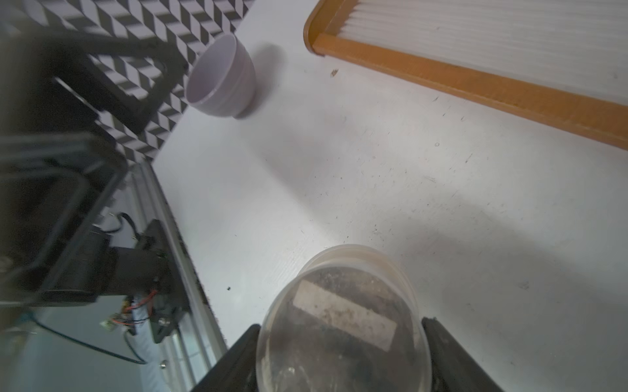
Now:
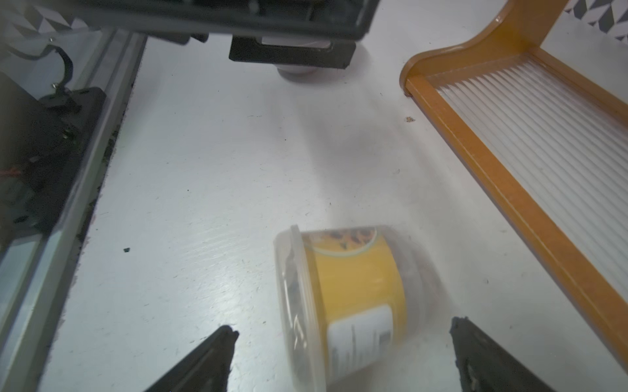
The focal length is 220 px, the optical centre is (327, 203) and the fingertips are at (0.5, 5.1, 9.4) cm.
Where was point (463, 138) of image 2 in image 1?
[371, 57]
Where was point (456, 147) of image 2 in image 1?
[371, 67]
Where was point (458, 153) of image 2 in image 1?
[376, 69]
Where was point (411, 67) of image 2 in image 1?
[308, 34]
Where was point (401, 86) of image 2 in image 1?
[313, 53]
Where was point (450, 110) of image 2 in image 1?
[353, 43]
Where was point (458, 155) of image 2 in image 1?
[378, 70]
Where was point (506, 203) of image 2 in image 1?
[420, 80]
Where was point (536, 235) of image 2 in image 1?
[448, 86]
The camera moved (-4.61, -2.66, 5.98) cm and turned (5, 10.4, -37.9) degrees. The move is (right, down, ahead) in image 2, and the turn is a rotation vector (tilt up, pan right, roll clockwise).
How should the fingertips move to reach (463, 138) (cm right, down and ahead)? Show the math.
In image 1: (371, 57)
Lens distortion: small, but non-square pixels can throw off triangulation
Estimated depth ~ 20.2 cm
Right of the camera ~ 12.4 cm
Down from the camera ~ -5.6 cm
Offset = (right, down, depth) - fingertips = (12.4, -5.6, 20.2) - (0.5, 5.1, 9.4) = (11.9, -10.7, 10.8) cm
Between the fingers? no
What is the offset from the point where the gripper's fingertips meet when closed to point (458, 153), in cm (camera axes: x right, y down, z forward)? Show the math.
In image 1: (376, 69)
Lens distortion: small, but non-square pixels can throw off triangulation
Estimated depth ~ 20.7 cm
Right of the camera ~ 12.3 cm
Down from the camera ~ -4.5 cm
Offset = (right, down, depth) - fingertips = (12.3, -4.5, 20.7) - (0.5, 5.1, 9.4) = (11.8, -9.6, 11.3) cm
Between the fingers? no
